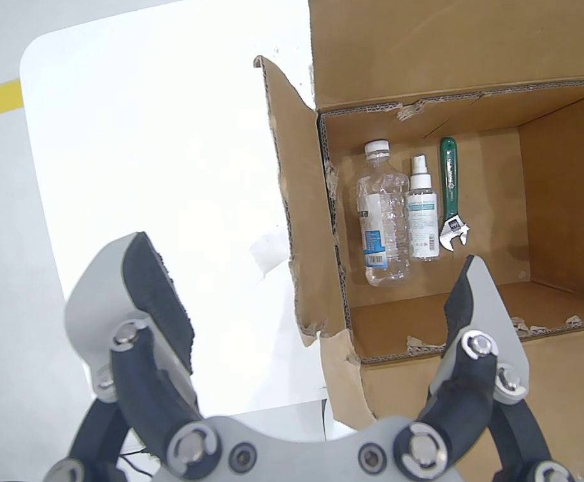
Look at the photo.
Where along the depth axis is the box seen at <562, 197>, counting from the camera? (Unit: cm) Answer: Roughly 35.1 centimeters.
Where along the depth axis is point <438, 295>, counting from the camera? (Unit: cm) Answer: Roughly 42.6 centimeters.
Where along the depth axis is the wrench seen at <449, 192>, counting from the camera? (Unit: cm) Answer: Roughly 41.4 centimeters.
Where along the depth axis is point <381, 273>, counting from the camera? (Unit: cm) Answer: Roughly 39.1 centimeters.
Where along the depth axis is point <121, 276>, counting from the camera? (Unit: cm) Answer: Roughly 9.3 centimeters.
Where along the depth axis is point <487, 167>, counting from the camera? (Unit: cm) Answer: Roughly 41.2 centimeters.
